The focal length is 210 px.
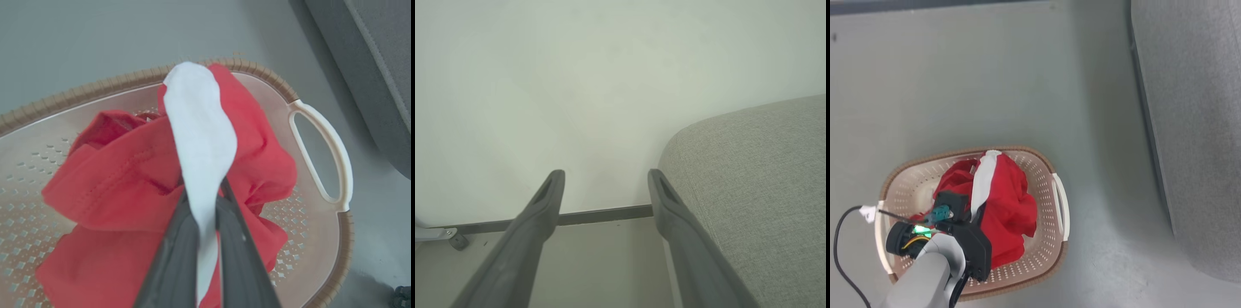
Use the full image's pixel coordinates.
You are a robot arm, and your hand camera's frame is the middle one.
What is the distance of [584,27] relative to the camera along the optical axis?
0.369 meters

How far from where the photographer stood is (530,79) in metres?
0.422

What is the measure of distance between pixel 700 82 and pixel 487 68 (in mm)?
415

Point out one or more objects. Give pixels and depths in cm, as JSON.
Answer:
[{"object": "pale wall", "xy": [597, 86], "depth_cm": 42.2}, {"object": "dark baseboard", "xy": [605, 214], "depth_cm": 62.7}]

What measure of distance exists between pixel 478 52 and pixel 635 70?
0.983ft

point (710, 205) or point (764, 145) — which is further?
point (764, 145)

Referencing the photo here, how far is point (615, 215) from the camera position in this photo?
2.059ft

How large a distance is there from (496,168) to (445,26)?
0.327m

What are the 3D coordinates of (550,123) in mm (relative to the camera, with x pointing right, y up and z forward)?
(-157, 68, 474)

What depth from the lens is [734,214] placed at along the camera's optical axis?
0.644ft

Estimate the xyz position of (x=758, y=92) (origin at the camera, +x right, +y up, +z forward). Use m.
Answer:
(0.259, 0.115, 0.405)

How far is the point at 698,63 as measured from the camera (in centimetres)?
38.7

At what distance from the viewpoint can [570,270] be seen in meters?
0.539

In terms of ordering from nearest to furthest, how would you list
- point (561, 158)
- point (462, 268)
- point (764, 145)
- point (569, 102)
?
point (764, 145), point (569, 102), point (561, 158), point (462, 268)

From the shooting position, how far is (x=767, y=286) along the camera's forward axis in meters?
0.142

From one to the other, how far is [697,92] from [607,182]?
30.4 centimetres

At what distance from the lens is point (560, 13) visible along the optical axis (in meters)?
0.359

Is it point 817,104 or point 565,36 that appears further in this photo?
point 565,36
